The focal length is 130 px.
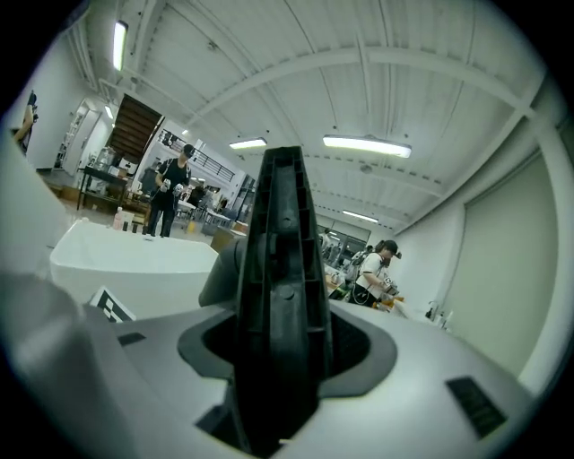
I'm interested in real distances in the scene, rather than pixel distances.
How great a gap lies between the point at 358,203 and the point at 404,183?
7.321 ft

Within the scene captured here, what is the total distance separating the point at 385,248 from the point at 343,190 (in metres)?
2.84

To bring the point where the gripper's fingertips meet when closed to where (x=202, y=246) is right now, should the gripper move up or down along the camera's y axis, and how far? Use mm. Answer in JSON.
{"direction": "down", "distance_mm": 151}

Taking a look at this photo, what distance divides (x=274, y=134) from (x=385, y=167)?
2.27 meters

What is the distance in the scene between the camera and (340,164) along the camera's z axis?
2518mm

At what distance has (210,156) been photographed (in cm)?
546.8

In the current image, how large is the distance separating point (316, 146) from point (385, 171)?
1409mm

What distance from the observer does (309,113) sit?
165.5 centimetres

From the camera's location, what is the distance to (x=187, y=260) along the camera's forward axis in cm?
104.4

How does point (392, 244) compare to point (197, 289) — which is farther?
point (392, 244)

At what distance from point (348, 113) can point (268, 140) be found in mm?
1900

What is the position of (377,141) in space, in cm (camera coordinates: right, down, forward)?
(110.4, -111.1, 132.1)

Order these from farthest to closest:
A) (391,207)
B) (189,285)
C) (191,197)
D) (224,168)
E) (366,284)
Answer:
(224,168) → (191,197) → (391,207) → (366,284) → (189,285)

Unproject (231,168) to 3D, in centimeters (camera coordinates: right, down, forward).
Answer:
(-241.0, -269.4, 528.5)

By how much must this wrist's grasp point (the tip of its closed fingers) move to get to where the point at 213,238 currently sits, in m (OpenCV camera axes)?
(-1.339, 0.097, 2.180)

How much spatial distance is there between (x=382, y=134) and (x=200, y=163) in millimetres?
7136

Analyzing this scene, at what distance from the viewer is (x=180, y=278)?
824mm

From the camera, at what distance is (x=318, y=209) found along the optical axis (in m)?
5.30

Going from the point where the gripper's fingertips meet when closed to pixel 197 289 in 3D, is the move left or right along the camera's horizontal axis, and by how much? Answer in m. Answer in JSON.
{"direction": "left", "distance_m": 0.762}

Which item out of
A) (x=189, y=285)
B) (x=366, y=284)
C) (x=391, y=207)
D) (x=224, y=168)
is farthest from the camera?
(x=224, y=168)

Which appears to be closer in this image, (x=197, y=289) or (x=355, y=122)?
(x=197, y=289)

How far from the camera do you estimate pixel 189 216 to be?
4.05m

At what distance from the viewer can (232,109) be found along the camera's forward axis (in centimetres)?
198.2

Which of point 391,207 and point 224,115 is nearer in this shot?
point 224,115

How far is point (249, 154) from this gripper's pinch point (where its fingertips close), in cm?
452.9

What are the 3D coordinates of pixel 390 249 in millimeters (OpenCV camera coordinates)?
(1247, 231, 1412)

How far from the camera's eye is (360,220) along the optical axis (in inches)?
180.19
